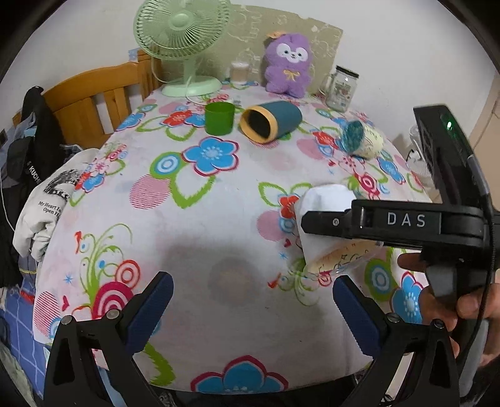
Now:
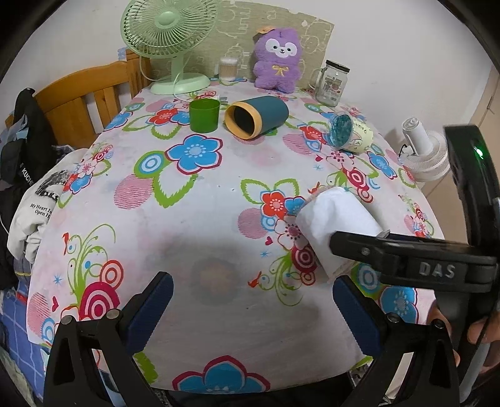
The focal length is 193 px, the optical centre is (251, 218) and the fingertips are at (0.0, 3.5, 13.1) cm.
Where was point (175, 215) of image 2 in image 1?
[194, 216]
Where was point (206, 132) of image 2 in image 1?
[221, 135]
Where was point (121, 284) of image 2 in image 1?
[137, 285]
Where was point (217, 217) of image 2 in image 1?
[236, 218]
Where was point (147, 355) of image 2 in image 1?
[165, 357]
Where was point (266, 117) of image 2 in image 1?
[281, 121]
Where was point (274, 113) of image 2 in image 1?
[289, 118]
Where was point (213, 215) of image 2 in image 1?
[232, 217]
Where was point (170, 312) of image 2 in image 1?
[189, 314]
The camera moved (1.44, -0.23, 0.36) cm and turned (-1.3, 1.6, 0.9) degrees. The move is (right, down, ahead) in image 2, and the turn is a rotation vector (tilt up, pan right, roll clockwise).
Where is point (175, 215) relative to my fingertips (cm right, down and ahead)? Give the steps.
Match in image 1: (194, 216)
Lens distortion: too large to triangulate
Depth ~ 19.8 cm
Right of the camera ~ -8.3 cm
Down from the camera ~ -0.3 cm
From the fingertips = (right, down, depth) - fingertips = (-8.3, -0.3, 19.8) - (0.0, 3.5, 13.1) = (-8.3, -3.8, 6.7) cm
Between the fingers? no
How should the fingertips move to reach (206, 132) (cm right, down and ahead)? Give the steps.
Match in image 1: (221, 135)
Lens distortion: small
Without the rotation = (221, 135) rotated by (1.3, -1.6, -0.9) degrees = (214, 130)
Disparity in x = 214 - 206 = 8 px, too small to triangulate
Depth ~ 29.4 cm
Right of the camera ~ -7.7 cm
Down from the camera ~ -14.4 cm
From the fingertips = (right, down, depth) - fingertips = (-7.7, -14.4, 29.4) - (0.0, 3.5, 13.1) = (-7.7, -17.9, 16.3) cm
Between the fingers? no
